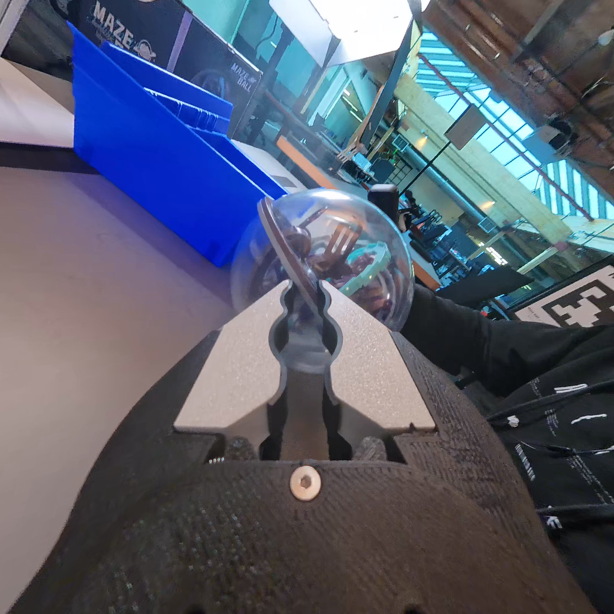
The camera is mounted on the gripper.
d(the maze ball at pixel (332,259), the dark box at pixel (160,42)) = 408 mm
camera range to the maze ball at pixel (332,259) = 159 mm
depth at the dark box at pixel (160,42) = 329 mm
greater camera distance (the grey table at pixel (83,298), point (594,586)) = point (594,586)
